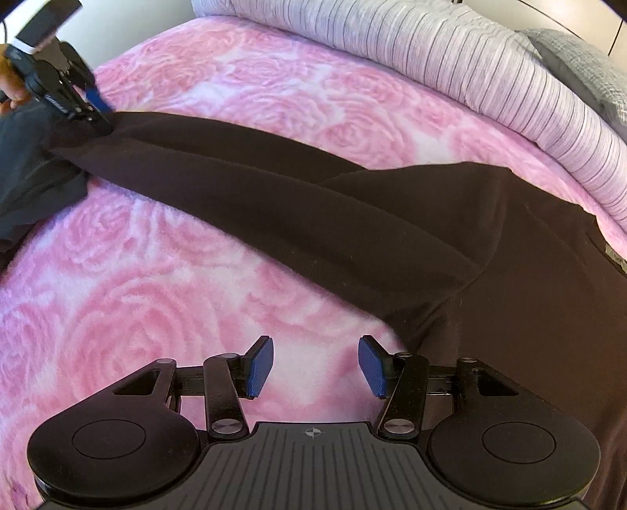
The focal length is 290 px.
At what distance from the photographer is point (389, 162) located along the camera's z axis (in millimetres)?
260

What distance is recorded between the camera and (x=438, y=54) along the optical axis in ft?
0.91

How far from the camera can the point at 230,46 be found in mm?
391

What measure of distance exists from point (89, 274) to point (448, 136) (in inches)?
15.17

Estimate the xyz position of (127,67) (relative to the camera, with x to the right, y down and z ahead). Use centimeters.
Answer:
(-33.4, -38.7, 36.9)

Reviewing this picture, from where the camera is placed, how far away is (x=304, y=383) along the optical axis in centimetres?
17.0

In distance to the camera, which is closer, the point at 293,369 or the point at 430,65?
the point at 293,369

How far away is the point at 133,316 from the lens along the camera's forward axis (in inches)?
7.19

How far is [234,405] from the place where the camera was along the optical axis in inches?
2.65

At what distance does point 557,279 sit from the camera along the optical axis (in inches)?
7.60

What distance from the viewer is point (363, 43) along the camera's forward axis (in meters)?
0.33

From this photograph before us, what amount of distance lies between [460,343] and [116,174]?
324 millimetres

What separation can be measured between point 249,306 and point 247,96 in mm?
271

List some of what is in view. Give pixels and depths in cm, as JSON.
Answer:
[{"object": "pink rose-patterned blanket", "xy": [137, 294], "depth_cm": 19.0}, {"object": "dark brown garment", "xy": [314, 204], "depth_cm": 20.5}, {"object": "striped duvet", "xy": [451, 51], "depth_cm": 26.4}]

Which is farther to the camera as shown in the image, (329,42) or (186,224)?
(329,42)

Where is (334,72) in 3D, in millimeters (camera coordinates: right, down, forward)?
(38, -282, 341)

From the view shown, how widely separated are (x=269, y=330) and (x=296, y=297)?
0.03 metres
